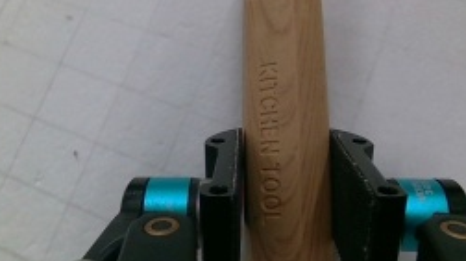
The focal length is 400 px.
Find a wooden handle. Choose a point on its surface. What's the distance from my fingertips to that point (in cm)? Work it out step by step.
Where the fingertips would meet: pixel (280, 171), depth ≈ 11.4 cm
Wooden handle: pixel (283, 62), depth ≈ 9.2 cm
Forward = object depth - fingertip depth = 9.2 - 11.4 = -2.2 cm
Right of the fingertips ≈ -0.1 cm
Down from the fingertips ≈ -2.6 cm
Total distance = sqrt(forward^2 + right^2 + down^2) = sqrt((-2.2)^2 + (-0.1)^2 + (-2.6)^2) = 3.4 cm
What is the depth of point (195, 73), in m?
0.13
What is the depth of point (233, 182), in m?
0.08
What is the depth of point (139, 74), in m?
0.13
